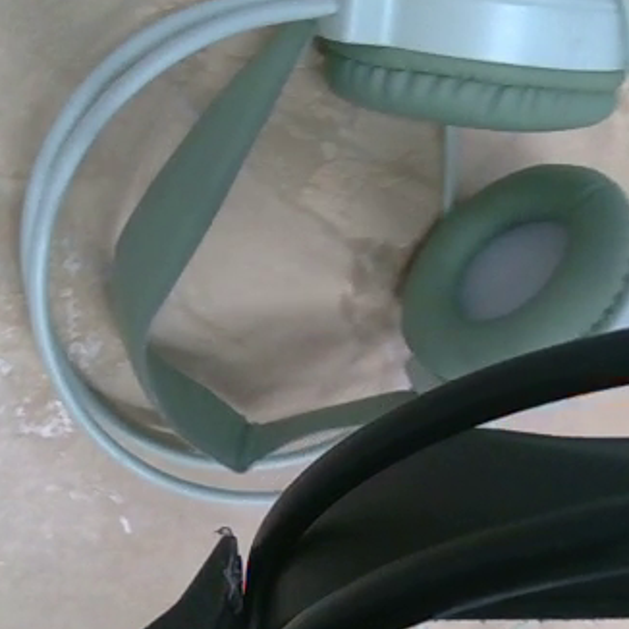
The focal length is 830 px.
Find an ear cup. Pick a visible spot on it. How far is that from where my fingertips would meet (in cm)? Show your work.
Where the fingertips would meet: at (289, 555), depth ≈ 14.8 cm
Ear cup: at (465, 93), depth ≈ 24.6 cm
Ahead = object depth - fingertip depth = 24.6 - 14.8 = 9.8 cm
Right of the fingertips ≈ 4.7 cm
Down from the fingertips ≈ -12.0 cm
Straight-line distance = sqrt(ahead^2 + right^2 + down^2) = sqrt(9.8^2 + 4.7^2 + (-12.0)^2) = 16.2 cm
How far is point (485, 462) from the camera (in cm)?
11.2
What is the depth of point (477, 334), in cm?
31.0
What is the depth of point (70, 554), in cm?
33.4
